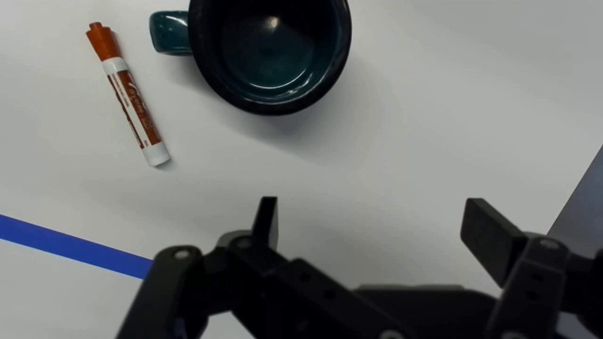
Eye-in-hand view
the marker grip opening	1.8 centimeters
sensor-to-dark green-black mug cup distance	28.4 centimeters
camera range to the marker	28.6 centimeters
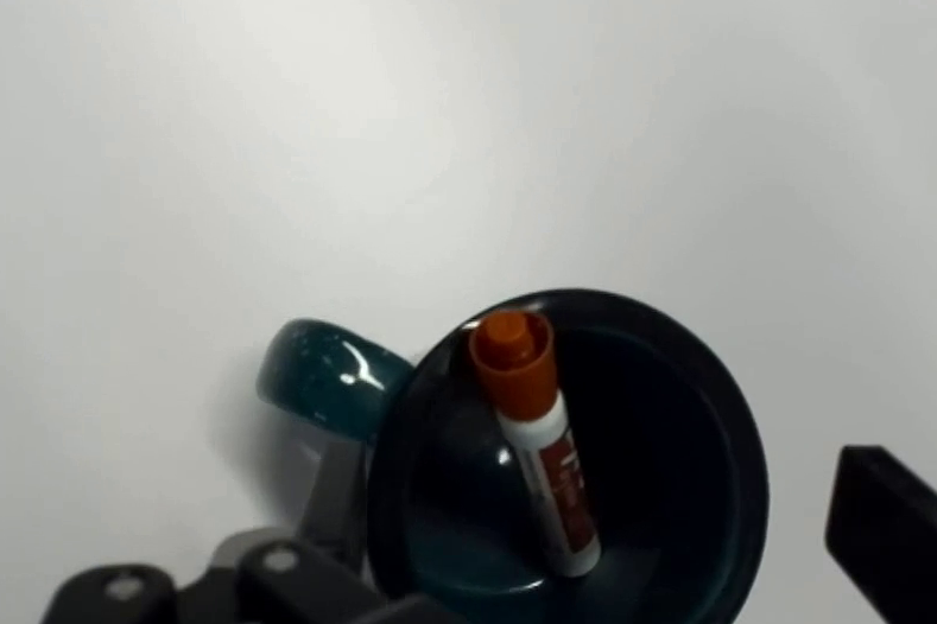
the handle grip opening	2.5 centimeters
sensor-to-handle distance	21.7 centimeters
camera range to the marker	21.8 centimeters
